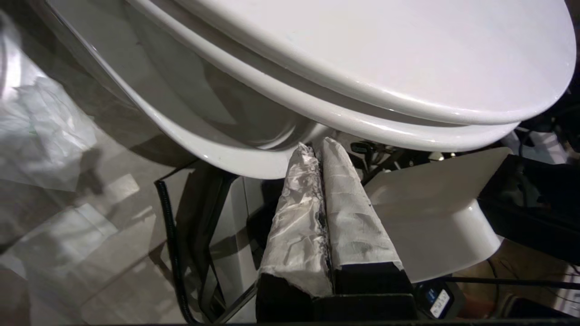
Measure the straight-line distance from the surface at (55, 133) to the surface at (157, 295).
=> 458 mm
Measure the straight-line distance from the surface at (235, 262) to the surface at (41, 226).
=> 423 mm
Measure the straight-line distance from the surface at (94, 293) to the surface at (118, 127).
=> 403 mm
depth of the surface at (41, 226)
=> 621 mm
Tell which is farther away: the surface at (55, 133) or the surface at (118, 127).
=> the surface at (118, 127)
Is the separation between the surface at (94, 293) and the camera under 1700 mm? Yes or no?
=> yes
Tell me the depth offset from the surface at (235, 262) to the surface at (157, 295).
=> 132 mm
